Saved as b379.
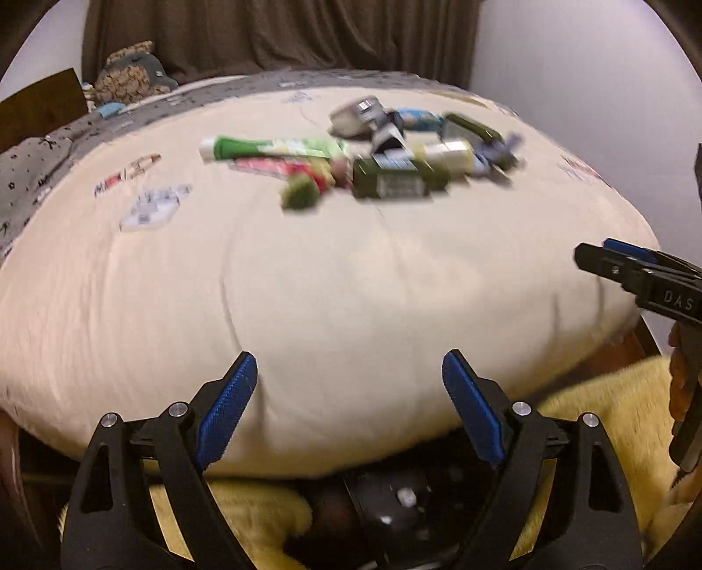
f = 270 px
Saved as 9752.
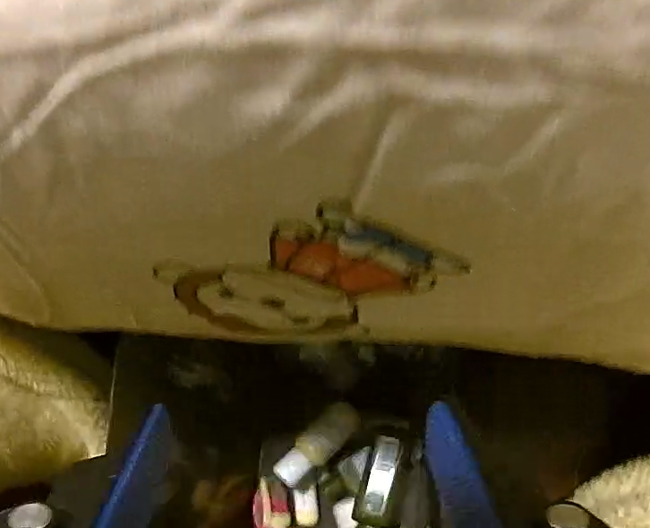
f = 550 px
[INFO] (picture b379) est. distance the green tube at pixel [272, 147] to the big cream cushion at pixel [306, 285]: 17.9 centimetres
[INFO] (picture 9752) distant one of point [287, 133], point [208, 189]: point [208, 189]
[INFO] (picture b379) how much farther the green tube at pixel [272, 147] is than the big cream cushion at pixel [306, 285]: 9.9 centimetres
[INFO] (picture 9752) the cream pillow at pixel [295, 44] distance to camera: 9.0 centimetres
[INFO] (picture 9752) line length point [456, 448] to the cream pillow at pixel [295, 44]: 8.1 centimetres
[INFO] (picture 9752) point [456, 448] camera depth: 10.3 centimetres
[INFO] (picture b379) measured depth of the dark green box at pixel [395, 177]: 18.9 centimetres
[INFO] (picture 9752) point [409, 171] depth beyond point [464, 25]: 3.1 centimetres
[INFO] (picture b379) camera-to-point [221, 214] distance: 17.8 centimetres
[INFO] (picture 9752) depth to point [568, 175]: 10.2 centimetres
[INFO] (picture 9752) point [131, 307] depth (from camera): 23.1 centimetres
